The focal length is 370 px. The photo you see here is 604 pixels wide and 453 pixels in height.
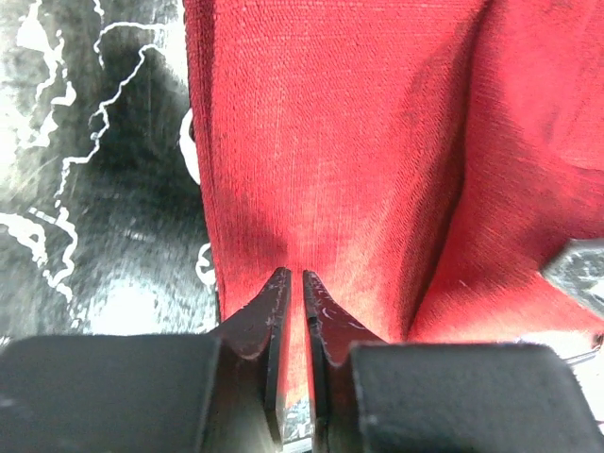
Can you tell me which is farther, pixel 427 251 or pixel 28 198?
pixel 427 251

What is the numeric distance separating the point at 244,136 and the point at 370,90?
49 mm

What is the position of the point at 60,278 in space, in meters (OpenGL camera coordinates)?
(-0.076, -0.015, -0.114)

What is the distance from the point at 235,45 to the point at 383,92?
5.8 cm

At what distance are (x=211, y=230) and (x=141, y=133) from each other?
0.04m

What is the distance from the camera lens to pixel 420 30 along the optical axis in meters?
0.13

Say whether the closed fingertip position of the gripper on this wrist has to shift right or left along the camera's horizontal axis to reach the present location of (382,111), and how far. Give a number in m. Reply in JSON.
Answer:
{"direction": "right", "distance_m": 0.032}

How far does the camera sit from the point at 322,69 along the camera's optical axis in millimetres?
121

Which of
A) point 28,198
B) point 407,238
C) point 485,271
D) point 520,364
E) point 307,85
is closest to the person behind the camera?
point 520,364

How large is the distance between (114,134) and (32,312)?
0.211 feet

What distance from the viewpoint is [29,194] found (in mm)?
98

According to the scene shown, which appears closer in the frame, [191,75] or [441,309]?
[191,75]

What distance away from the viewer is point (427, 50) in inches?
5.25

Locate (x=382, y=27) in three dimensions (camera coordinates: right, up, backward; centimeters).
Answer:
(2.6, 6.7, -12.1)

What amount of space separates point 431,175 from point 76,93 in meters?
0.14

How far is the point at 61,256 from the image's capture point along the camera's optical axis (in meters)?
0.11

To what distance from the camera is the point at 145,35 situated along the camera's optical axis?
3.62 inches

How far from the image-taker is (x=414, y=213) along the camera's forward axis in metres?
0.17

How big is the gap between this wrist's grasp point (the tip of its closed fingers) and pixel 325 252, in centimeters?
1.8

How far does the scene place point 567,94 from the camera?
0.18 m

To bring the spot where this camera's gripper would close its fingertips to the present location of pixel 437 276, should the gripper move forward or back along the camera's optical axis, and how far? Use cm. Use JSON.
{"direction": "forward", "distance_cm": 4.0}

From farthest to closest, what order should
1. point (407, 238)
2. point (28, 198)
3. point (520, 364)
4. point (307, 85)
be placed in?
point (407, 238) > point (307, 85) > point (28, 198) > point (520, 364)

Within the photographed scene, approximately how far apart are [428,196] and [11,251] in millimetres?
159

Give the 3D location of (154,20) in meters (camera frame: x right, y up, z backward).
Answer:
(-0.037, 0.053, -0.091)

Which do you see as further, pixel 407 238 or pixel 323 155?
pixel 407 238

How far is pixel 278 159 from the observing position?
13.0 centimetres

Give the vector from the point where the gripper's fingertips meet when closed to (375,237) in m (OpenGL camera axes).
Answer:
(0.035, 0.016, -0.022)
